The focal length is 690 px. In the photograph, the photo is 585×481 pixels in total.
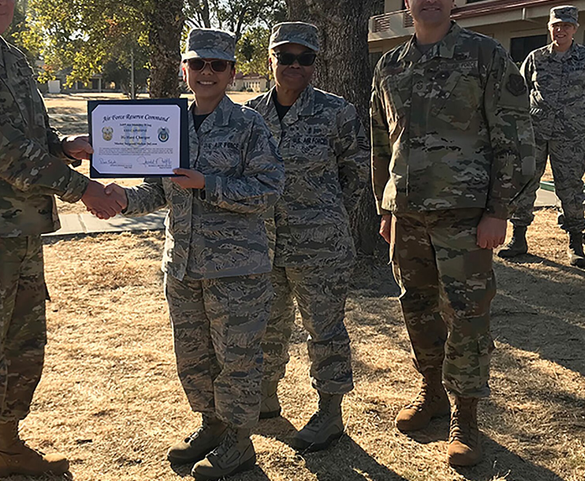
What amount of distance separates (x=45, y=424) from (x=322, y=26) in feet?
12.6

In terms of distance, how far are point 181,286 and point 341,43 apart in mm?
3533

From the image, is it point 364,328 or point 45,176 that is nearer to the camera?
point 45,176

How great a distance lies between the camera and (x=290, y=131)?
10.5 ft

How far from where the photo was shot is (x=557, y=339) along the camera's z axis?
15.4 ft

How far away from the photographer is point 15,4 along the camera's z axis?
8.84ft

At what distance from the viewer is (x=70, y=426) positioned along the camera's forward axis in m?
3.46

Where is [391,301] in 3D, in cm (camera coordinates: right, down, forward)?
(78, 48, 550)

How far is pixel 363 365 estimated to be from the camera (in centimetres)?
428

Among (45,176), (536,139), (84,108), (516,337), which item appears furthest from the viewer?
(84,108)

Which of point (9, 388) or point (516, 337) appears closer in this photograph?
point (9, 388)

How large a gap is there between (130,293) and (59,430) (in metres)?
2.35

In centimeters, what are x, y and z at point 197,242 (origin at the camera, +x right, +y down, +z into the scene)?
(-38, 1, 275)

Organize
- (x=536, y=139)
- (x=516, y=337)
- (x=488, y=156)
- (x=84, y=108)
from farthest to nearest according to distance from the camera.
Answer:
(x=84, y=108)
(x=536, y=139)
(x=516, y=337)
(x=488, y=156)

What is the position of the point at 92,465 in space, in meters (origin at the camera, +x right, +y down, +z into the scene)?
(-0.90, 1.02, 3.11)

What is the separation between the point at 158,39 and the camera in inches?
524

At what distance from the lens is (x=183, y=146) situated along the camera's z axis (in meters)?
2.64

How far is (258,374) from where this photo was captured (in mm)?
2908

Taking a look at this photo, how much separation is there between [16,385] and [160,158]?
1170 mm

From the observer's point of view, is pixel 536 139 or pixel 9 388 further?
pixel 536 139

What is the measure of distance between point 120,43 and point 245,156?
15.0m

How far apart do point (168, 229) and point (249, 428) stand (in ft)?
3.02

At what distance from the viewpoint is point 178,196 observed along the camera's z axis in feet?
9.27
